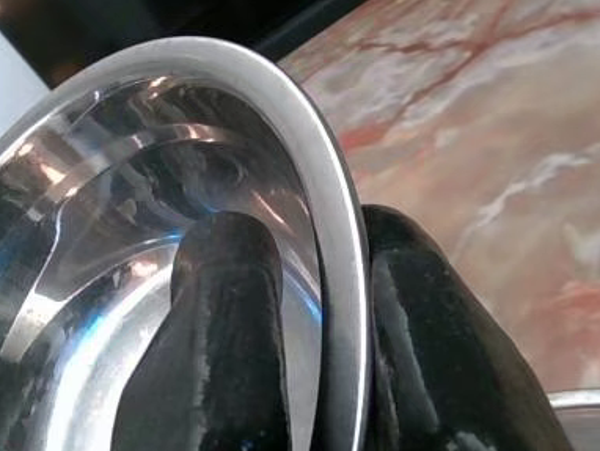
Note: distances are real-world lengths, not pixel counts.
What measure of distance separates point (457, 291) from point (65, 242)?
0.411 feet

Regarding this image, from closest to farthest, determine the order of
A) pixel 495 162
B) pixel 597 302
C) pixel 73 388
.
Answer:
1. pixel 73 388
2. pixel 597 302
3. pixel 495 162

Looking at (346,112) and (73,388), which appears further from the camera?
(346,112)

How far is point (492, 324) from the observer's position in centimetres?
6.9

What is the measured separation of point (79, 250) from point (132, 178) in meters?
0.028

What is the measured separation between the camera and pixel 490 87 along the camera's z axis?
42.3 cm

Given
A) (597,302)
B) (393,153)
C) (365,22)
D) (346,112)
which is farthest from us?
(365,22)

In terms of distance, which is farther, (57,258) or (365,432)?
(57,258)

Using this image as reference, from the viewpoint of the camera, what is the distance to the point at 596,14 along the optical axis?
1.363 ft

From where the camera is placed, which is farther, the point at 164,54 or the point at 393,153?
the point at 393,153

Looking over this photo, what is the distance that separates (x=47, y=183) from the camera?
0.161 m

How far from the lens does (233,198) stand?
138 mm

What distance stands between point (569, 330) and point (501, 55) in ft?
0.869

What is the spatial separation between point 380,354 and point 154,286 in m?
0.104

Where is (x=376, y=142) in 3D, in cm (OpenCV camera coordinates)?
(5.3, -5.9, 46.2)

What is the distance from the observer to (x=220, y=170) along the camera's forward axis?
0.138m

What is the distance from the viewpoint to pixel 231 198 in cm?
13.8

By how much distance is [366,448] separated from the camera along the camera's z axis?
0.213ft

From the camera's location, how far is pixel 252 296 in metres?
0.072

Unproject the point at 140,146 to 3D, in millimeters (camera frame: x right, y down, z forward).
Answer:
(-38, -18, 150)

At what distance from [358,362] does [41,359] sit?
4.92 inches

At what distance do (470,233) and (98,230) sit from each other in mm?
204

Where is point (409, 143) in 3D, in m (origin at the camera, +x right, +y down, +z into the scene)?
(0.071, -0.054, 0.429)
